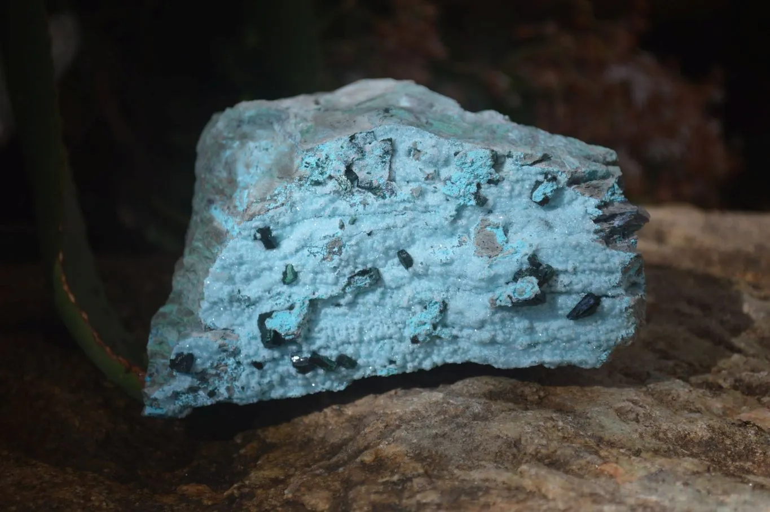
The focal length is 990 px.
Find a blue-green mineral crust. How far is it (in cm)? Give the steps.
Position in the image: (387, 248)
Endpoints: (175, 276), (645, 218)
Apparent size = sqrt((645 - 175)^2 + (276 - 218)^2) = 474 px
True size ≈ 10.2 cm
Distance from the camera = focal length * true size / apparent size = 990 * 10.2 / 474 = 21.3 cm
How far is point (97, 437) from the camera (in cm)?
22.0
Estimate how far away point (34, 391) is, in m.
0.227
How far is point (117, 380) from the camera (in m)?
0.233
